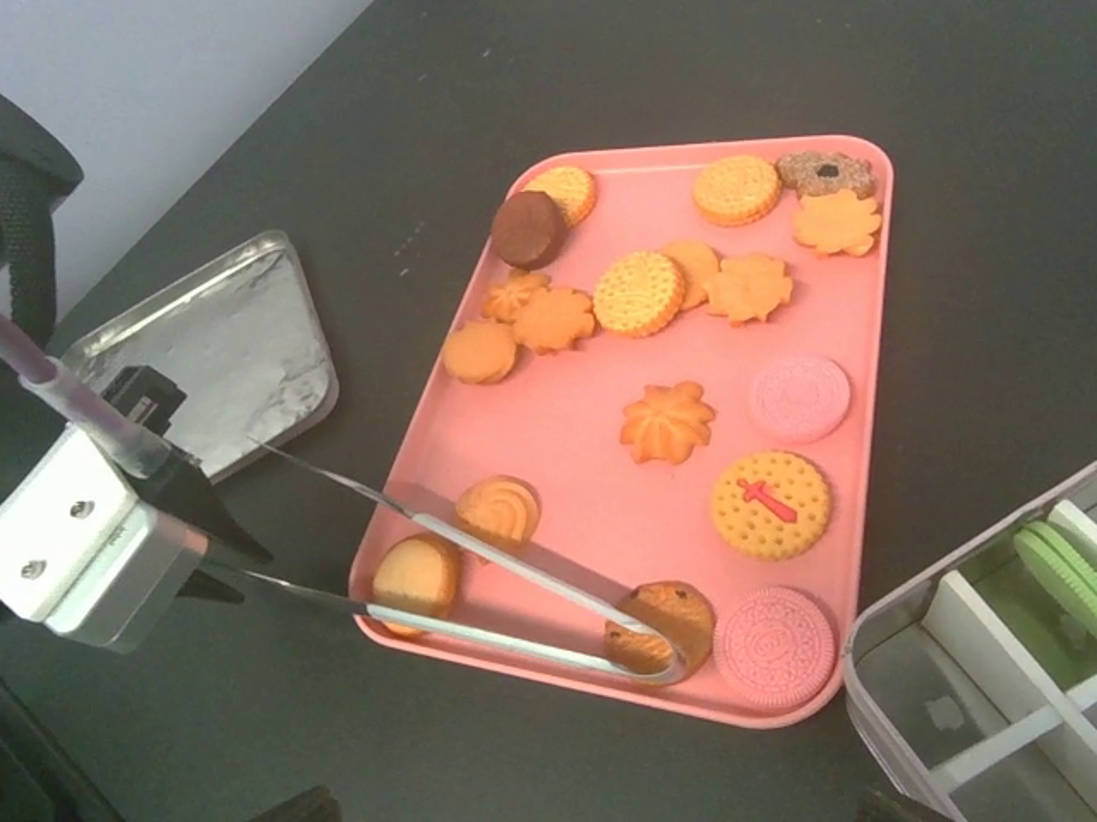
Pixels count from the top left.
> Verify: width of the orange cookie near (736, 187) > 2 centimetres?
yes
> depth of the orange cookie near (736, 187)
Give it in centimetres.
around 40.2 centimetres
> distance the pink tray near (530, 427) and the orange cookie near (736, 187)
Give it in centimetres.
around 17.2 centimetres
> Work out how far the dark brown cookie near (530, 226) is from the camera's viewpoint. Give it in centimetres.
around 41.7 centimetres
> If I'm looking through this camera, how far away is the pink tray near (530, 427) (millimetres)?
around 369 millimetres
